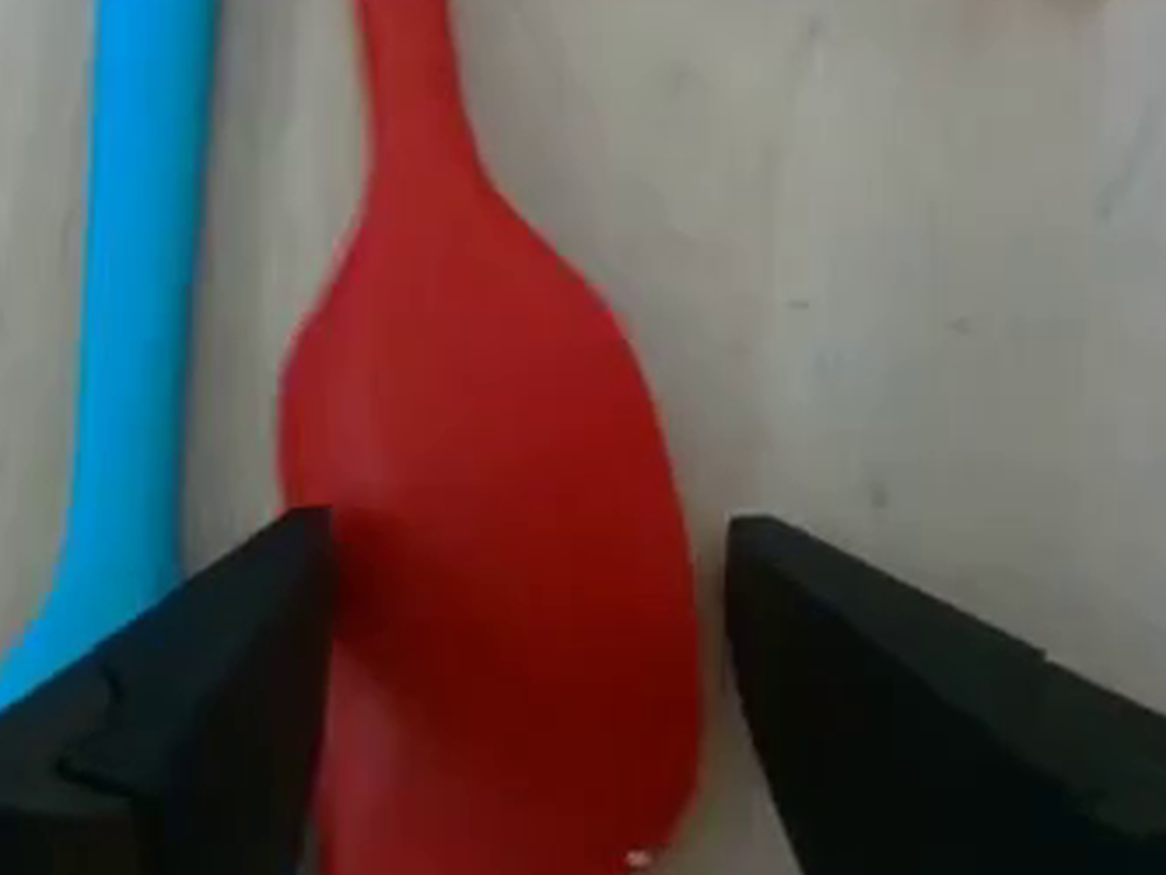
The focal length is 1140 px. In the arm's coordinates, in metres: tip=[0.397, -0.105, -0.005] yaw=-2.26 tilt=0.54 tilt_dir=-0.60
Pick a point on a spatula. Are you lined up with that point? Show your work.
Spatula: at (470, 512)
Spot straight below the gripper: (531, 562)
Gap right in the image ≈ -0.005 m
Gap up in the image ≈ 0.003 m
Image right, in the arm's axes = (cos(yaw), sin(yaw)) = (cos(-2.26), sin(-2.26)) = (-0.636, -0.772)
Image up, in the arm's axes = (-sin(yaw), cos(yaw)) = (0.772, -0.636)
Move = gap right · image right + gap up · image up = -0.005 · (-0.636, -0.772) + 0.003 · (0.772, -0.636) = (0.005, 0.002) m
New position = tip + move = (0.397, -0.105) + (0.005, 0.002) = (0.402, -0.103) m
Distance to move = √(0.005² + 0.002²) = 0.005 m
Lined up (within 0.02 m)? 0.005 < 0.02, so yes
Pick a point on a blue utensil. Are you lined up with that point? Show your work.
Blue utensil: at (138, 250)
Spot straight below the gripper: (531, 562)
Gap right in the image ≈ -0.033 m
Gap up in the image ≈ 0.026 m
Image right, in the arm's axes = (cos(yaw), sin(yaw)) = (cos(-2.26), sin(-2.26)) = (-0.636, -0.772)
Image up, in the arm's axes = (-sin(yaw), cos(yaw)) = (0.772, -0.636)
Move = gap right · image right + gap up · image up = -0.033 · (-0.636, -0.772) + 0.026 · (0.772, -0.636) = (0.041, 0.009) m
New position = tip + move = (0.397, -0.105) + (0.041, 0.009) = (0.438, -0.096) m
Distance to move = √(0.041² + 0.009²) = 0.042 m
Lined up (within 0.02 m)? 0.042 ≥ 0.02, so no
